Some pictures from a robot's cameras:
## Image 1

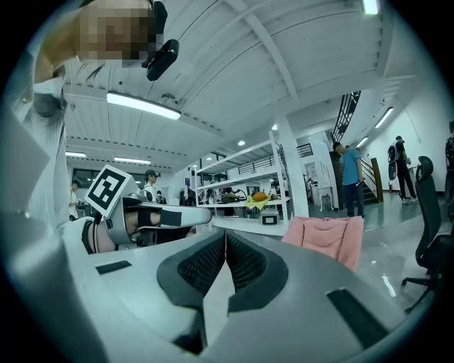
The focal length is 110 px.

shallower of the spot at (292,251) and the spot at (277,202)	spot at (292,251)
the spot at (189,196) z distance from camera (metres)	5.02
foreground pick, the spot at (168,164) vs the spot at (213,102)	spot at (213,102)
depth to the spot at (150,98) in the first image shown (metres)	1.31
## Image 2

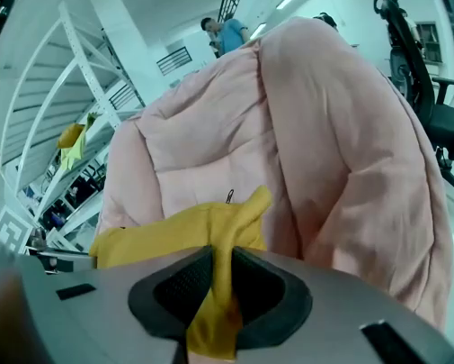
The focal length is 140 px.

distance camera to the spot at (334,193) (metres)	0.14
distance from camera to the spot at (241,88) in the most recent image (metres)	0.23
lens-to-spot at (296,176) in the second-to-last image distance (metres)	1.50
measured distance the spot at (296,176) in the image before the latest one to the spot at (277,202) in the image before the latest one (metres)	0.61
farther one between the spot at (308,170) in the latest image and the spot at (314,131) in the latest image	spot at (308,170) in the latest image
